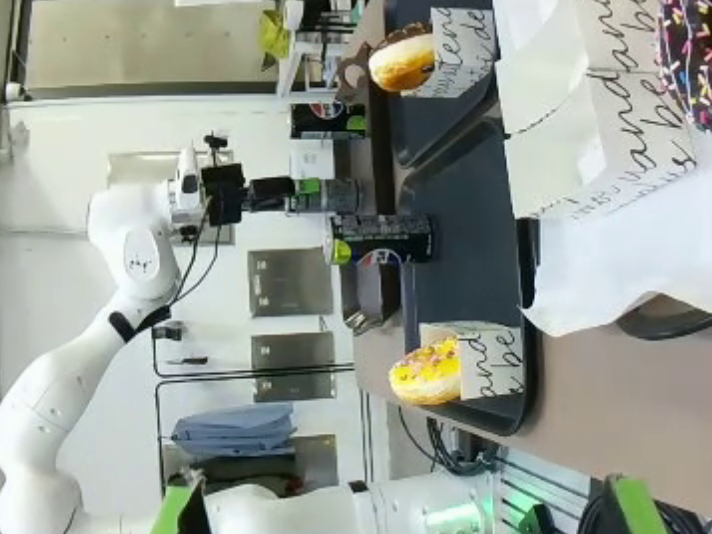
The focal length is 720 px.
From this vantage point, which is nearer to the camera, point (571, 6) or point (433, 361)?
point (571, 6)

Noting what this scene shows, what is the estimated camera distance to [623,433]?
16.83 inches

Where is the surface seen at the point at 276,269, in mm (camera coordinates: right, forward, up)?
(-429, 3865, -15)

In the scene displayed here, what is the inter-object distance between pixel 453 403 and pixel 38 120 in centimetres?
360.7

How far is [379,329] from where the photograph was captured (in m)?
1.028

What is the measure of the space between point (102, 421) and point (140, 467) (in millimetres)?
321

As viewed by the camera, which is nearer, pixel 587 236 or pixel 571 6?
pixel 571 6

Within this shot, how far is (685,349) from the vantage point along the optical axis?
1.191ft

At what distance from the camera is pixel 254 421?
12.225 feet

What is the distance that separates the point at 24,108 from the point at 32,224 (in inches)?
25.56

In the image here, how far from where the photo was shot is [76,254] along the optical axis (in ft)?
12.099

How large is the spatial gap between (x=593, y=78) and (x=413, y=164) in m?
0.495

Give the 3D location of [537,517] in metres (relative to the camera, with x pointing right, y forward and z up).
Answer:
(0.226, 0.846, -0.313)

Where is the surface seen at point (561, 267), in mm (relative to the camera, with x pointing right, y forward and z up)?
(131, 449, 0)

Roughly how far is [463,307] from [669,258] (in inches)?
13.47

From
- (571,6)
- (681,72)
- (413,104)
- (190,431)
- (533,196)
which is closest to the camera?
(681,72)

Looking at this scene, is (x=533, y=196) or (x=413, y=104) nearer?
(x=533, y=196)

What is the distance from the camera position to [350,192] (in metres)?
1.095

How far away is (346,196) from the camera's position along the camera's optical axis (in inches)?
42.97

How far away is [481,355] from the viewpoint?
1.808 ft

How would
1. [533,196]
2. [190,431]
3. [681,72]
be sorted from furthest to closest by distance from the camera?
[190,431] → [533,196] → [681,72]

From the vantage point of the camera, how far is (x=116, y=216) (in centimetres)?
101.0

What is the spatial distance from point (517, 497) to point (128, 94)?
3.452m
